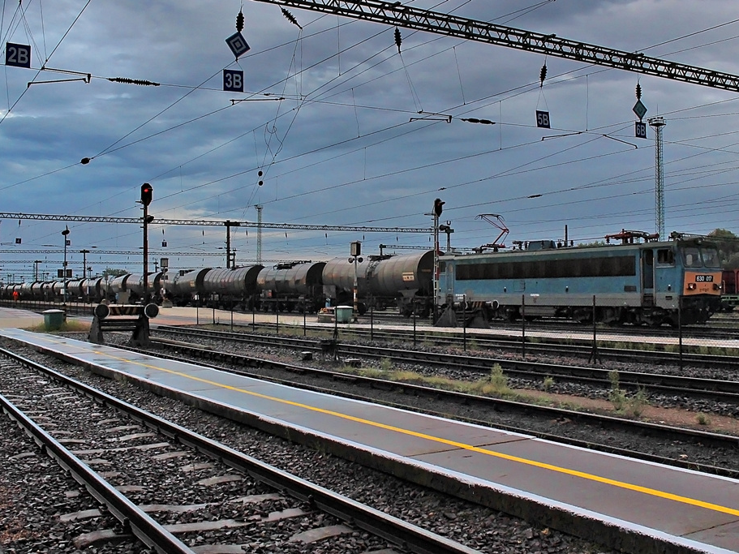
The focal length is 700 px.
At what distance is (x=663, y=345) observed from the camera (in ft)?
71.8

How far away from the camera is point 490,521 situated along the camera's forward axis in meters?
6.08

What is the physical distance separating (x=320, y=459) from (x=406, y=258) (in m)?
33.2

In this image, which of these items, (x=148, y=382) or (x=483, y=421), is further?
(x=148, y=382)

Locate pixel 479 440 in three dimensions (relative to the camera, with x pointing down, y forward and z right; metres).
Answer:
(1.98, 8.59, 1.34)

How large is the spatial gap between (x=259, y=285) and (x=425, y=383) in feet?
128

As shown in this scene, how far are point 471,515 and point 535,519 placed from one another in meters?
0.60

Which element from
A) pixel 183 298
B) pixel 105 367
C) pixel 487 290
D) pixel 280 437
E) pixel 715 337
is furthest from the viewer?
pixel 183 298

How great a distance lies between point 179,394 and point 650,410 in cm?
843

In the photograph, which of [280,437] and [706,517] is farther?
[280,437]

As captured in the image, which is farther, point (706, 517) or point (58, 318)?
point (58, 318)

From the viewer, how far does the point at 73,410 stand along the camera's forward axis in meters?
12.5

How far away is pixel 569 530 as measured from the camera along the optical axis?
5.63 meters

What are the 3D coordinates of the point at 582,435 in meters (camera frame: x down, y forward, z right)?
(2.26, 10.04, 3.01)

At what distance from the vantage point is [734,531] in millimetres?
5254

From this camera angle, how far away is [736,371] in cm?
1661

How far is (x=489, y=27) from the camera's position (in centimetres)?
1762

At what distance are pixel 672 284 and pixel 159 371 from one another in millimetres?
20231

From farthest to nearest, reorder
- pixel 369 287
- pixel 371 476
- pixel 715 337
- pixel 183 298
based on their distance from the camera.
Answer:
pixel 183 298 → pixel 369 287 → pixel 715 337 → pixel 371 476

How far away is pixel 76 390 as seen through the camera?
1493 centimetres

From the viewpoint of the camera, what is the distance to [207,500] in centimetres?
698

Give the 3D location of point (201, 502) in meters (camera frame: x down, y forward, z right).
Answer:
(2.23, 6.91, -1.66)

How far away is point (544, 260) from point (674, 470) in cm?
2638
